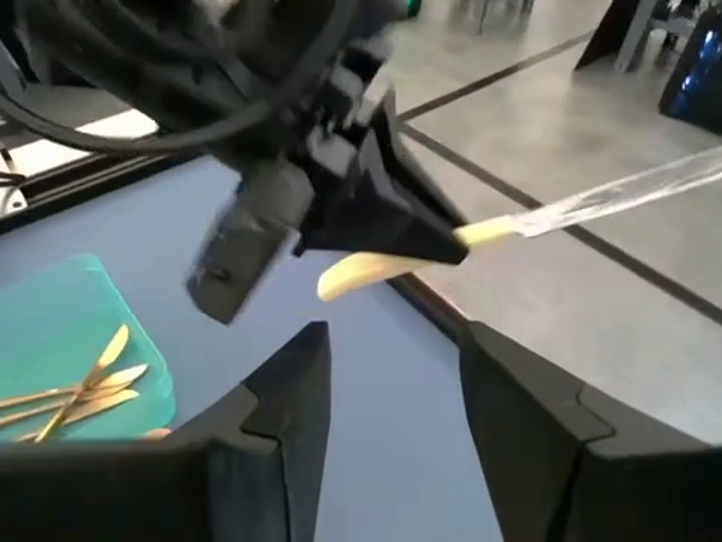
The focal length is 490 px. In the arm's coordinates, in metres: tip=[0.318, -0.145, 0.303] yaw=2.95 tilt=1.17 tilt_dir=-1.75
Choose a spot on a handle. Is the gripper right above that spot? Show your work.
Handle: at (366, 268)
Going straight down, the gripper lands: below the picture
Offset right in the picture ≈ -0.003 m
Offset up in the picture ≈ 0.107 m
Picture right, in the arm's axes = (cos(yaw), sin(yaw)) = (cos(2.95), sin(2.95)) = (-0.982, 0.190)
Picture up, in the arm's axes = (-sin(yaw), cos(yaw)) = (-0.190, -0.982)
Move = offset right × picture right + offset up × picture up = -0.003 × (-0.982, 0.190) + 0.107 × (-0.190, -0.982) = (-0.017, -0.106) m
Goal = tip + move = (0.318, -0.145) + (-0.017, -0.106) = (0.301, -0.251) m
Length of the move = √((-0.017)² + (-0.106)²) = 0.107 m
Lined up (within 0.02 m)? 0.107 ≥ 0.02, so no
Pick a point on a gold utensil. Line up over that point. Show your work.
Gold utensil: at (112, 353)
Going straight down, the gripper lands: below the picture
Offset right in the picture ≈ -0.244 m
Offset up in the picture ≈ 0.222 m
Picture right, in the arm's axes = (cos(yaw), sin(yaw)) = (cos(2.95), sin(2.95)) = (-0.982, 0.190)
Picture up, in the arm's axes = (-sin(yaw), cos(yaw)) = (-0.190, -0.982)
Move = offset right × picture right + offset up × picture up = -0.244 × (-0.982, 0.190) + 0.222 × (-0.190, -0.982) = (0.197, -0.264) m
Goal = tip + move = (0.318, -0.145) + (0.197, -0.264) = (0.515, -0.409) m
Length of the move = √(0.197² + (-0.264)²) = 0.329 m
Already lined up (within 0.02 m)? 0.329 ≥ 0.02, so no
